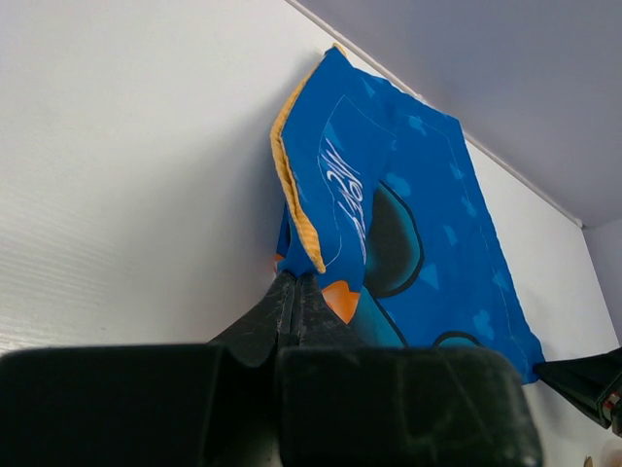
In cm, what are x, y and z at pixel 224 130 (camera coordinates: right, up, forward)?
(-7.8, 9.5, 33.5)

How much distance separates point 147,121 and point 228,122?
0.07 meters

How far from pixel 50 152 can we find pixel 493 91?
60.3 cm

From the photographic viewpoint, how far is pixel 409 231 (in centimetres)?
43.2

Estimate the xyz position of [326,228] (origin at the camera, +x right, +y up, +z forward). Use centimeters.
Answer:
(0.6, 0.5, 17.5)

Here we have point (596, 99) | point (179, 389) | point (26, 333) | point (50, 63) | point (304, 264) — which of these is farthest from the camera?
point (596, 99)

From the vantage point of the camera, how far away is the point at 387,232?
16.07 inches

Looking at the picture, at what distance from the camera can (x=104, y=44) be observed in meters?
0.30

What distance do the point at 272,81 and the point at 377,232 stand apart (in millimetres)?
194

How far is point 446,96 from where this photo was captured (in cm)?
61.1

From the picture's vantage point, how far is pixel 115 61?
298 millimetres

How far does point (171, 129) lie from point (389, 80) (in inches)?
15.18

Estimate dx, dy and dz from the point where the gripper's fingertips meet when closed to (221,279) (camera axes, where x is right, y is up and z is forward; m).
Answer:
(-0.061, -0.013, 0.126)

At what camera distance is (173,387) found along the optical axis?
0.03m

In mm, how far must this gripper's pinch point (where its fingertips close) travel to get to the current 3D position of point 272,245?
168

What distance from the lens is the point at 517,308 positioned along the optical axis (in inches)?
20.04

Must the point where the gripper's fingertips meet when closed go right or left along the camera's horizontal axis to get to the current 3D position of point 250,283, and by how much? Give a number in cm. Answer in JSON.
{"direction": "left", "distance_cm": 4.2}

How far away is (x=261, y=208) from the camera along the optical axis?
0.32 m

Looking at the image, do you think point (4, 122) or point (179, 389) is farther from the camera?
point (4, 122)

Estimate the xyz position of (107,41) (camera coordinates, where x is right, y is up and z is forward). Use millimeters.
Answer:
(-165, 158, 301)

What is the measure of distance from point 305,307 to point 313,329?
1.6 centimetres

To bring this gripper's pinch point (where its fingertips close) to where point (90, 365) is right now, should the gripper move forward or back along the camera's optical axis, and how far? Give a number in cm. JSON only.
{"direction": "back", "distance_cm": 11.6}

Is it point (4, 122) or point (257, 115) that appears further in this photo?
point (257, 115)

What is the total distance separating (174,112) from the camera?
12.26 inches

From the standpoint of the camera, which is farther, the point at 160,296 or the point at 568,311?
the point at 568,311

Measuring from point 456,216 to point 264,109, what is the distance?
28.9 cm

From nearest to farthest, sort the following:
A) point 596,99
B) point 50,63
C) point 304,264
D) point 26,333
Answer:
point 304,264
point 26,333
point 50,63
point 596,99
